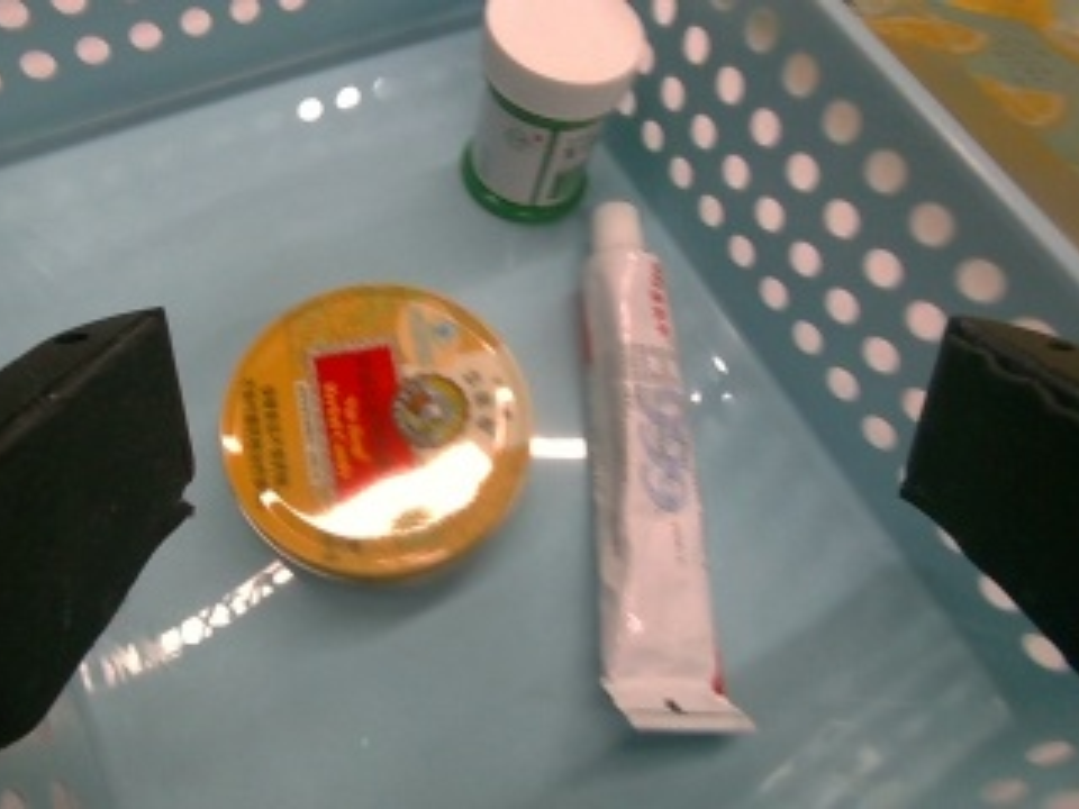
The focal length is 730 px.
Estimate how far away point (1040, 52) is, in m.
0.210
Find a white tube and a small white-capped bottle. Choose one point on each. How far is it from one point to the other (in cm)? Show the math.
White tube: pixel (649, 490), depth ≈ 17.4 cm
Small white-capped bottle: pixel (547, 102), depth ≈ 17.6 cm
Offset across the image ≈ 9.7 cm
Depth offset = 17.6 - 17.4 = 0.2 cm
Straight-line distance = √(offset across the image² + depth offset²) = √(9.7² + 0.2²) = 9.7 cm
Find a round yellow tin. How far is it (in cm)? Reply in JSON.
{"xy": [372, 433], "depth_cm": 16.2}
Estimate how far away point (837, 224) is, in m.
0.168
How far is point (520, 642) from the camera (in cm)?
17.1
